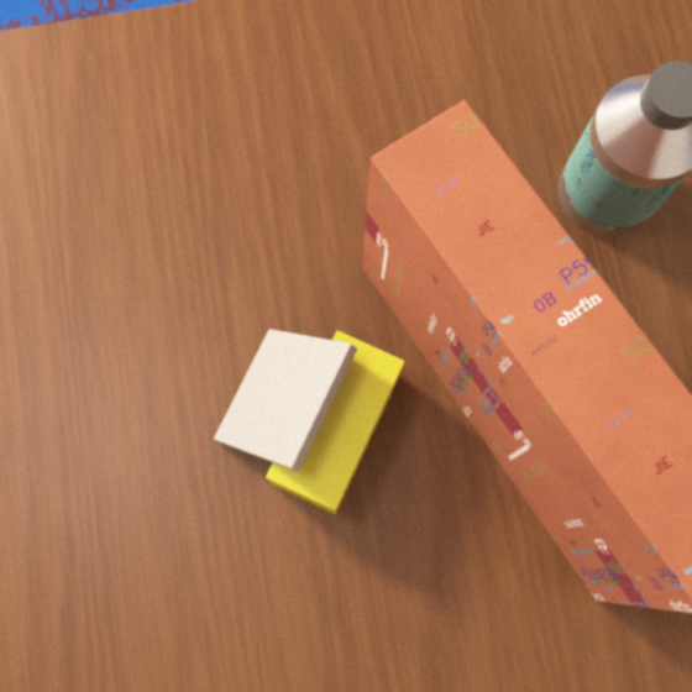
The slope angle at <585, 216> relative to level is 90 degrees.
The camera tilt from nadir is 14 degrees.
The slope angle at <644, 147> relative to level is 55 degrees.
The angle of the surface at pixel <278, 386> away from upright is 45 degrees.
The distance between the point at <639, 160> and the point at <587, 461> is 176 mm.
